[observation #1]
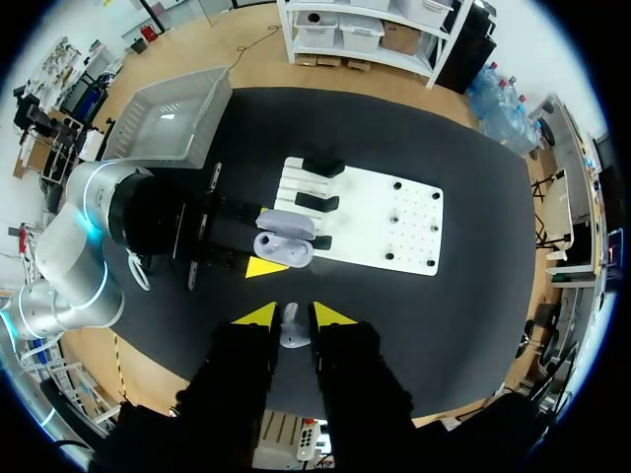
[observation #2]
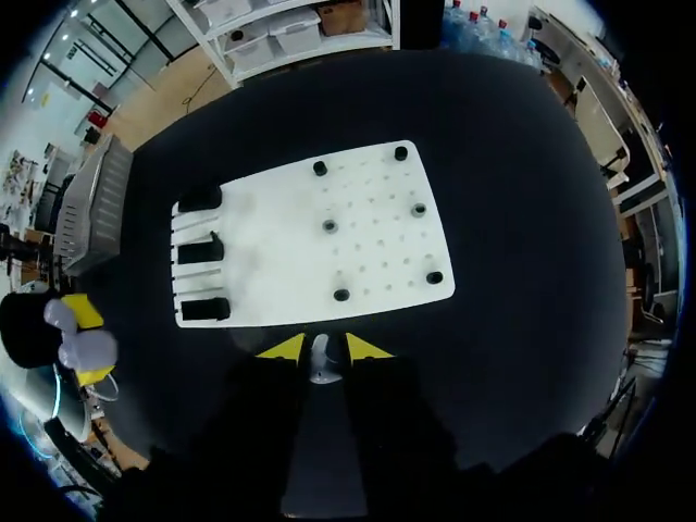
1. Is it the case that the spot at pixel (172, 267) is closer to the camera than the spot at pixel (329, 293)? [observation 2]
No.
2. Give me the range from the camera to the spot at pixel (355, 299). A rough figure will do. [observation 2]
8in.
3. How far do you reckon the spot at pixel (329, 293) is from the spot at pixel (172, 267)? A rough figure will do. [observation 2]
8in.
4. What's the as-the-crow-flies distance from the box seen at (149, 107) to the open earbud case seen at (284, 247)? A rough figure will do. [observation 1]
25in.
